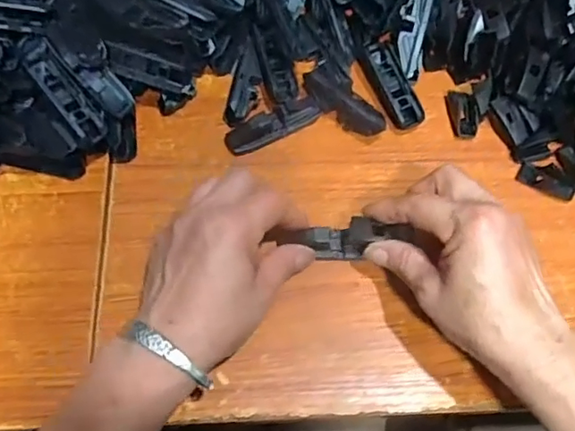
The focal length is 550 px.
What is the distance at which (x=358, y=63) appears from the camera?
0.449m

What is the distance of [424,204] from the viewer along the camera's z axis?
12.65 inches

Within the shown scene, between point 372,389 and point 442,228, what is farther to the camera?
point 372,389

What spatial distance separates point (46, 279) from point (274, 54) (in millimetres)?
235

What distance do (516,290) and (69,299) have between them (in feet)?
0.920

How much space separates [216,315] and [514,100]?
283mm

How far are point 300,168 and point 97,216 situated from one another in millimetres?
150

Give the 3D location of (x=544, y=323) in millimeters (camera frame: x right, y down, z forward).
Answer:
(135, 57, 286)

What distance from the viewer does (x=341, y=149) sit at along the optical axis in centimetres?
42.5

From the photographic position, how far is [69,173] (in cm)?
40.4

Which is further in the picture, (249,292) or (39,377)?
(39,377)

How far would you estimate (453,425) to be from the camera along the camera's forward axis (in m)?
0.499

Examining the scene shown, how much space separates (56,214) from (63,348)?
0.314ft

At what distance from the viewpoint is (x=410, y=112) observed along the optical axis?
1.391 feet

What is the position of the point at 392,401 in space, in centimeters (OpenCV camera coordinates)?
(6.7, 11.9, 34.6)

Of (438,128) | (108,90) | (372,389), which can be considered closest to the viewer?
(372,389)

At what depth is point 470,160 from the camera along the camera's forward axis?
41.9cm

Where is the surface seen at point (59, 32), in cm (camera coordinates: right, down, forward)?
(-16.0, -12.8, 39.4)

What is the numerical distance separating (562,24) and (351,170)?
209 millimetres

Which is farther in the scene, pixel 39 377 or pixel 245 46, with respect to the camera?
pixel 245 46

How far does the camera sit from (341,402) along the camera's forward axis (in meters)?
0.348

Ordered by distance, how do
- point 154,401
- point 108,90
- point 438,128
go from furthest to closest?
point 438,128, point 108,90, point 154,401

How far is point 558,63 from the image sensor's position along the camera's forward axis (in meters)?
0.427
